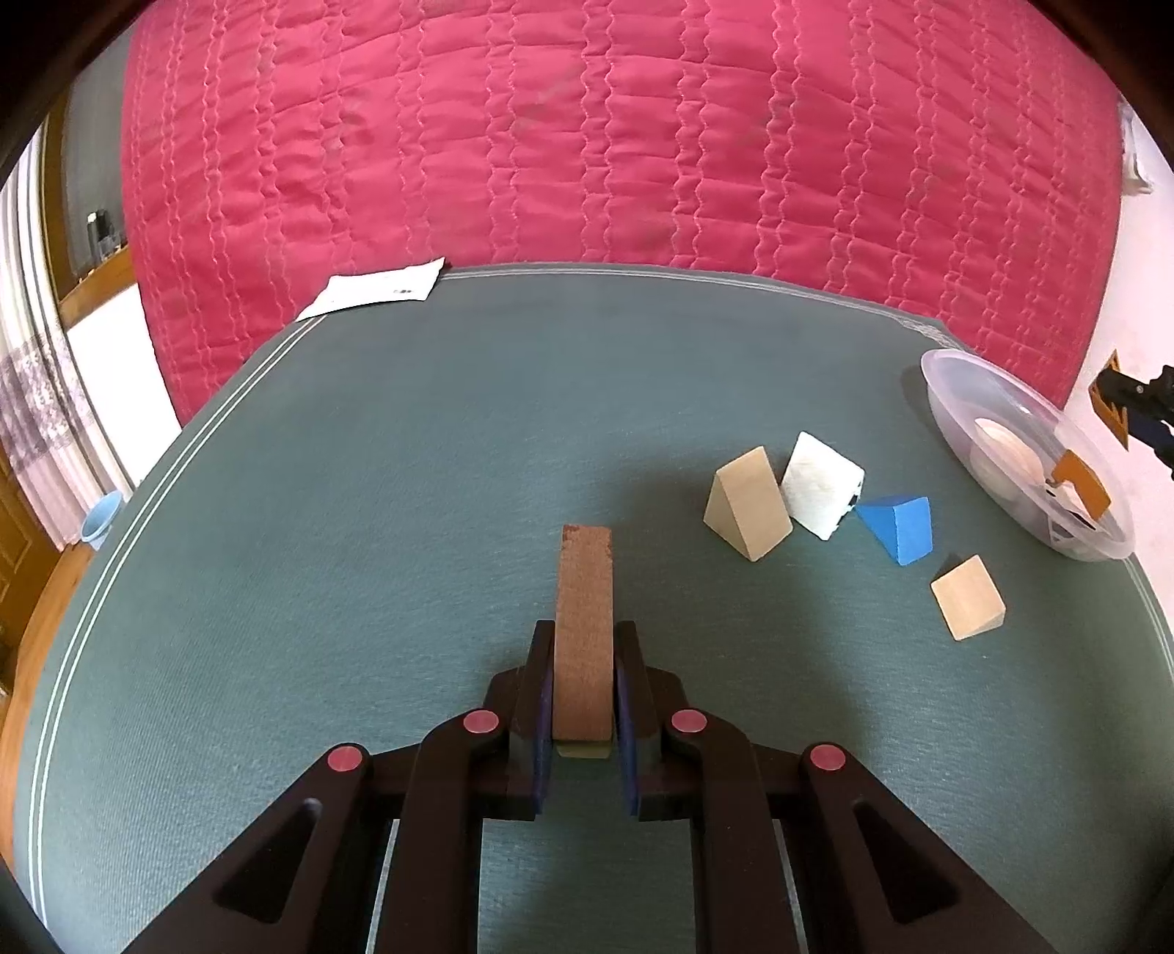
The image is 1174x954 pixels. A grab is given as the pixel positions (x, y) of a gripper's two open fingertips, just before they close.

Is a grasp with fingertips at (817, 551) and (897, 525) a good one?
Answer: No

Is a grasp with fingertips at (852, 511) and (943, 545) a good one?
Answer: No

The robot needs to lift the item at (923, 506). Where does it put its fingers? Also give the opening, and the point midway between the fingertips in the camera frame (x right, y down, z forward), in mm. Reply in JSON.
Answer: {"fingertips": [[869, 543], [936, 528]], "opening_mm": 51, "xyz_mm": [145, 9, 171]}

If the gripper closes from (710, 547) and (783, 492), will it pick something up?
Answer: No

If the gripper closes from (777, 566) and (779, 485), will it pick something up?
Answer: No

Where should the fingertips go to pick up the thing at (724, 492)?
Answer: [[698, 465], [803, 569]]

